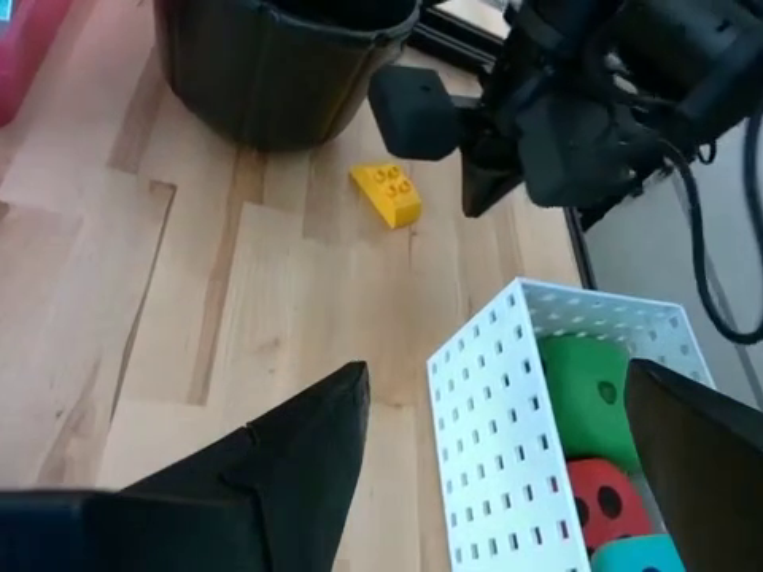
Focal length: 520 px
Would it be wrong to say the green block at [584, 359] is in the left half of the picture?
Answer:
yes
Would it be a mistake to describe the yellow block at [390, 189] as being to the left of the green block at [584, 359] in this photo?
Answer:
no
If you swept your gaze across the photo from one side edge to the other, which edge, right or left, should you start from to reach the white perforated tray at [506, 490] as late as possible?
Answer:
left
